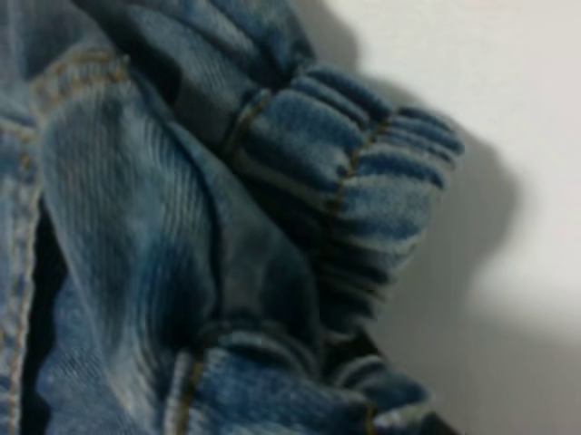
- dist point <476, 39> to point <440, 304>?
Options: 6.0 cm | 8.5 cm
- 6.0 cm
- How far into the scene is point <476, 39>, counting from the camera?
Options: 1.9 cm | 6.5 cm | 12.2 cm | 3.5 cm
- 12.2 cm
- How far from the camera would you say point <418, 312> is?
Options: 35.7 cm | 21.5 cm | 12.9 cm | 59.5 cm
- 12.9 cm
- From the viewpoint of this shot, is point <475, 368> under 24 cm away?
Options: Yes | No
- Yes
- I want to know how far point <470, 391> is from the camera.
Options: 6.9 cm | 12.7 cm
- 12.7 cm
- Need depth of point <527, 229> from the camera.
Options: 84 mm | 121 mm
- 121 mm
